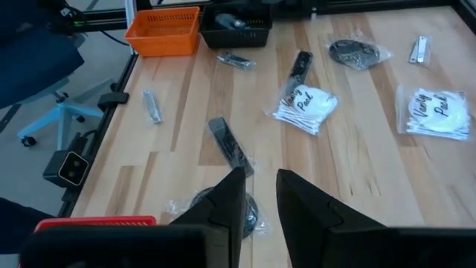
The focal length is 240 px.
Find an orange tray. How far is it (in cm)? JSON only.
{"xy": [169, 38], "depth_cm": 50.5}
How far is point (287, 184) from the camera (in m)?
0.09
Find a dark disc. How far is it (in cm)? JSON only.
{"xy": [354, 53], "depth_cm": 48.1}
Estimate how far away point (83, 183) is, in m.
0.39
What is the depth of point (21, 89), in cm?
109.3
